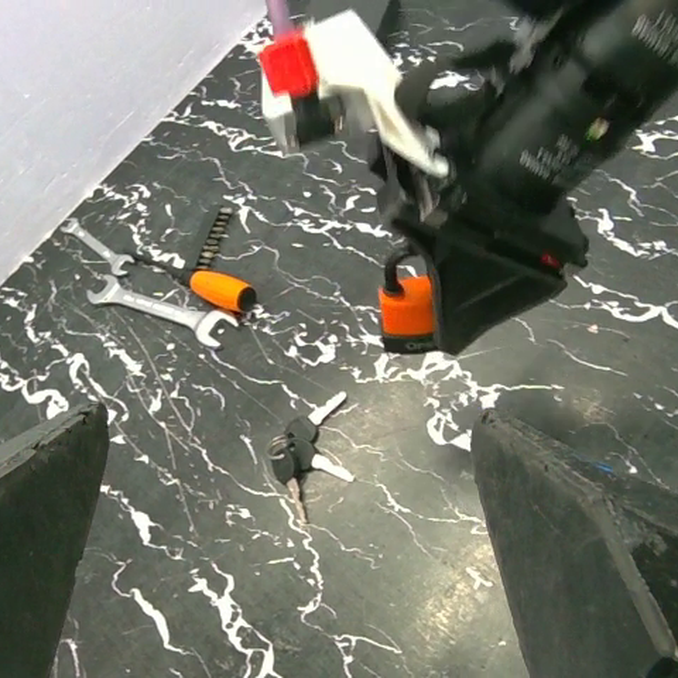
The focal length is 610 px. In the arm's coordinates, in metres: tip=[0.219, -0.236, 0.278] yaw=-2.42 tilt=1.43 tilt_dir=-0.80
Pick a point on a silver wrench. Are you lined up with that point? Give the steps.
Silver wrench: pixel (194, 318)
Where the gripper would land if lowered straight down: (442, 592)
Gap right in the image ≈ -0.187 m
Gap up in the image ≈ 0.236 m
Image right, in the arm's axes = (cos(yaw), sin(yaw)) = (cos(-2.42), sin(-2.42)) = (-0.751, -0.661)
Image up, in the arm's axes = (-sin(yaw), cos(yaw)) = (0.661, -0.751)
Move = gap right × image right + gap up × image up = -0.187 × (-0.751, -0.661) + 0.236 × (0.661, -0.751) = (0.296, -0.054) m
Target = tip + move = (0.219, -0.236) + (0.296, -0.054) = (0.515, -0.290) m
Length of the move = √(0.296² + (-0.054)²) = 0.301 m
Lined up (within 0.02 m)? 0.301 ≥ 0.02, so no
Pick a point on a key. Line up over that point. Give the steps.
Key: pixel (301, 430)
Where the gripper would land if lowered straight down: (442, 592)
Gap right in the image ≈ -0.087 m
Gap up in the image ≈ 0.116 m
Image right, in the arm's axes = (cos(yaw), sin(yaw)) = (cos(-2.42), sin(-2.42)) = (-0.751, -0.661)
Image up, in the arm's axes = (-sin(yaw), cos(yaw)) = (0.661, -0.751)
Move = gap right × image right + gap up × image up = -0.087 × (-0.751, -0.661) + 0.116 × (0.661, -0.751) = (0.142, -0.030) m
Target = tip + move = (0.219, -0.236) + (0.142, -0.030) = (0.361, -0.266) m
Length of the move = √(0.142² + (-0.030)²) = 0.145 m
Lined up before moving (within 0.02 m)? 0.145 ≥ 0.02, so no
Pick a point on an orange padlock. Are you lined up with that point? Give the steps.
Orange padlock: pixel (406, 295)
Where the gripper would land if lowered straight down: (442, 592)
Gap right in the image ≈ 0.014 m (as if seen from straight overhead; perspective puts the point's pixel left of the landing spot)
Gap up in the image ≈ 0.128 m
Image right, in the arm's axes = (cos(yaw), sin(yaw)) = (cos(-2.42), sin(-2.42)) = (-0.751, -0.661)
Image up, in the arm's axes = (-sin(yaw), cos(yaw)) = (0.661, -0.751)
Move = gap right × image right + gap up × image up = 0.014 × (-0.751, -0.661) + 0.128 × (0.661, -0.751) = (0.074, -0.105) m
Target = tip + move = (0.219, -0.236) + (0.074, -0.105) = (0.293, -0.341) m
Length of the move = √(0.074² + (-0.105)²) = 0.128 m
Lined up (within 0.02 m)? 0.128 ≥ 0.02, so no
